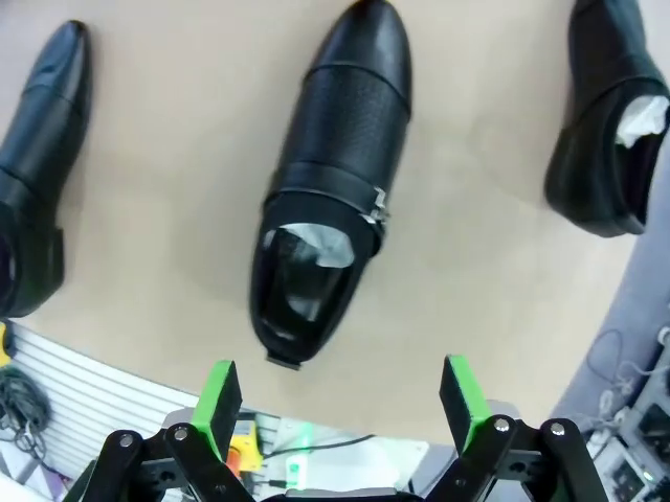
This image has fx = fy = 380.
depth to the central shoe at column 330, row 179: 220 mm
the surface at column 121, row 322/the table at column 190, row 126 farther from lens: The surface at column 121, row 322
range to the surface at column 477, row 143: 294 mm
the surface at column 202, row 158 camera depth: 295 mm
distance between the central shoe at column 330, row 179 and the surface at column 512, row 372: 295 mm
measured depth of the surface at column 96, row 257: 321 mm
point-to-point distance the surface at column 477, row 143–the table at column 190, row 126: 240 mm
